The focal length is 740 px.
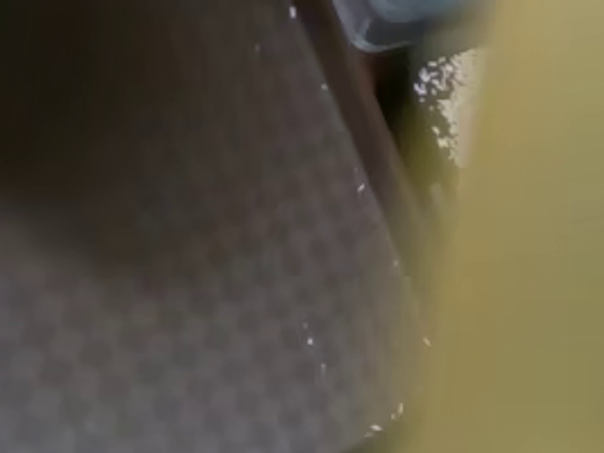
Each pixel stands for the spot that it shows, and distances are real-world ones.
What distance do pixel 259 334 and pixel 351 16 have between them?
0.630ft

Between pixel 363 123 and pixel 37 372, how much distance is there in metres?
0.209

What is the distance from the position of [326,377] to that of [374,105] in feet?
0.514

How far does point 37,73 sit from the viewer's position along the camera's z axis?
1.161 ft

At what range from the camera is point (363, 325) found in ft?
1.331

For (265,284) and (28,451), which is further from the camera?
(265,284)

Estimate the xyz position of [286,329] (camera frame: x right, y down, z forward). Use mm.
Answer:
(-7, 53, 384)

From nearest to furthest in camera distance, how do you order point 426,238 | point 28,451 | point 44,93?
point 28,451, point 44,93, point 426,238

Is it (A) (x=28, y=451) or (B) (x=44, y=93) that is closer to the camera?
(A) (x=28, y=451)

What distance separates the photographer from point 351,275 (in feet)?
1.337

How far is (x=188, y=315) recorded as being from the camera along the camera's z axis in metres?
0.364

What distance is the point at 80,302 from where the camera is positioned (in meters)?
0.344

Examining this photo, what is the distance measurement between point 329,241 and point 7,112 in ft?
0.537

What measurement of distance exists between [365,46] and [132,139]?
148mm

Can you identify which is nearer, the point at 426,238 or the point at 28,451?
the point at 28,451

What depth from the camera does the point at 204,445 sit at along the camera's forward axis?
14.02 inches

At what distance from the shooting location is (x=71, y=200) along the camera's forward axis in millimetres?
351

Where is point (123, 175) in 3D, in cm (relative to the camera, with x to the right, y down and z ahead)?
(-8.1, -2.3, 36.3)

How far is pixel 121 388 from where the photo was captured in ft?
1.132

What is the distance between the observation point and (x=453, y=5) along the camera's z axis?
44.6 centimetres

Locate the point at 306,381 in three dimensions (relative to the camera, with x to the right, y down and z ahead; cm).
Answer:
(0.4, 8.0, 38.4)

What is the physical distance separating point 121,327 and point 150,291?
0.069 ft

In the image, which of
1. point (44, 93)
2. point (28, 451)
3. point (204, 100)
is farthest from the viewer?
point (204, 100)
